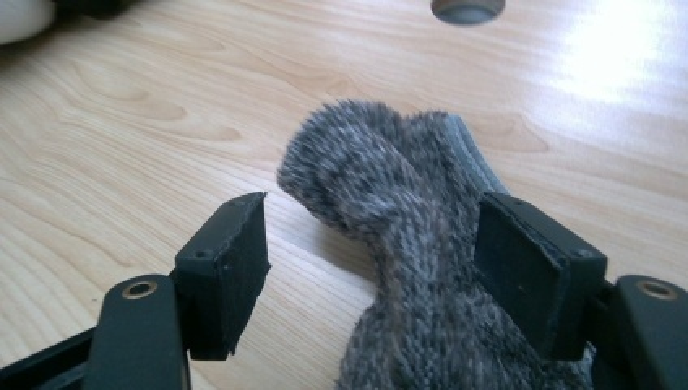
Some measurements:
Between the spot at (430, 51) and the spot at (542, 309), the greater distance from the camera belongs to the spot at (430, 51).
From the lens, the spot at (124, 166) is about 221 mm away.
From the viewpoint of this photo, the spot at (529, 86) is 199 mm away.
